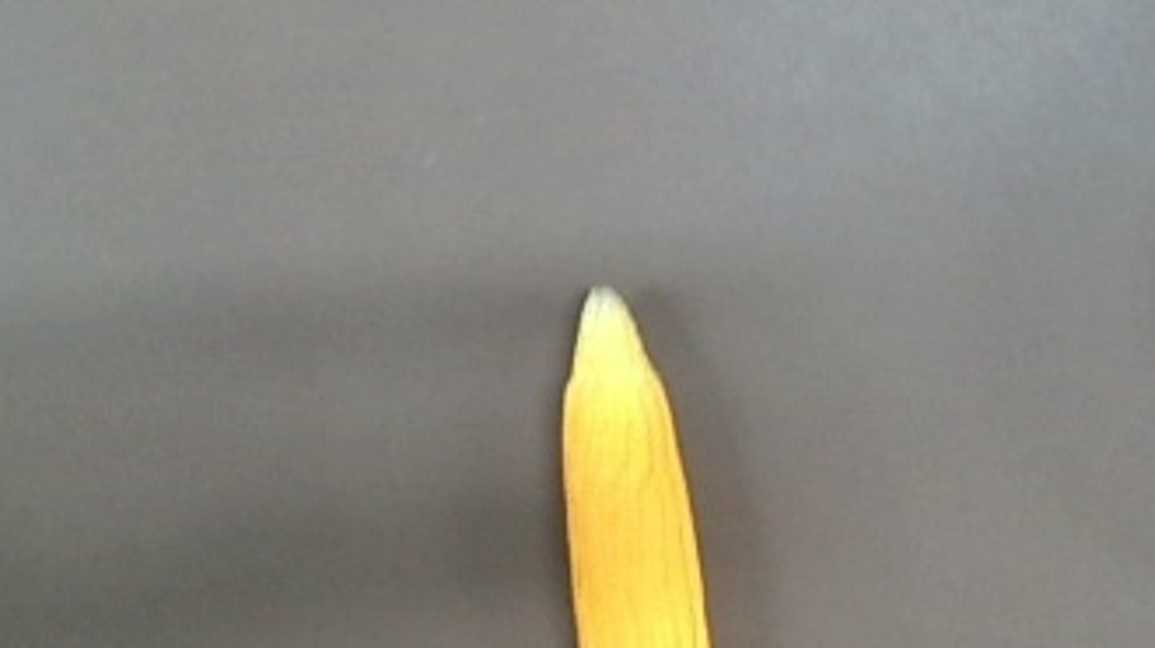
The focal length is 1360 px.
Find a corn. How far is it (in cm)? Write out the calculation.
Pixel: (638, 586)
Endpoints: (572, 567), (694, 553)
Size in pixels = √((694 − 572)² + (567 − 553)²) = 123 px
True size ≈ 4.5 cm
Distance from the camera = focal length × true size ÷ size in pixels = 1360 × 4.5 ÷ 123 = 49.8 cm
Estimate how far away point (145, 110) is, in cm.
52.0
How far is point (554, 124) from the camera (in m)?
0.515
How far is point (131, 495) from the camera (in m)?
0.544
